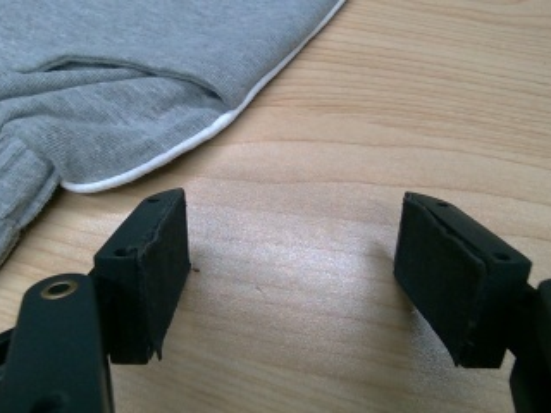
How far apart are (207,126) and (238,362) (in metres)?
0.074

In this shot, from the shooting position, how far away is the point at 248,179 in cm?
12.0

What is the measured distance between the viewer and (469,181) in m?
0.123

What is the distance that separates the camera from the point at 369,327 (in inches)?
3.89

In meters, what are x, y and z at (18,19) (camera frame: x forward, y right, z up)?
(0.143, -0.102, 0.074)

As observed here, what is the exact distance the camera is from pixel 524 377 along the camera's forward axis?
6.4cm

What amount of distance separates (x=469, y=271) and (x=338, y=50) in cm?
11.3

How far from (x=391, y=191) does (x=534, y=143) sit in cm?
5.7

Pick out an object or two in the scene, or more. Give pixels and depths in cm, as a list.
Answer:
- thin white piping [183, 147]: 11.8 cm

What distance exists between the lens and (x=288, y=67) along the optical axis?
14.6 centimetres

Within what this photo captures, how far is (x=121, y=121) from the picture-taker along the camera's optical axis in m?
0.120

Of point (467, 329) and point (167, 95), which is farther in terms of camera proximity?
point (167, 95)

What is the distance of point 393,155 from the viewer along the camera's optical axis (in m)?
0.127

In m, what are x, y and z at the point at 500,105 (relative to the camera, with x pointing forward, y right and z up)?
(0.140, 0.083, 0.037)

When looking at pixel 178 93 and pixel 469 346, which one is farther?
pixel 178 93

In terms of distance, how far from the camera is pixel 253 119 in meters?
0.132

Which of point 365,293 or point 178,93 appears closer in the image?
point 365,293

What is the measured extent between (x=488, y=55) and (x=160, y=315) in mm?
159
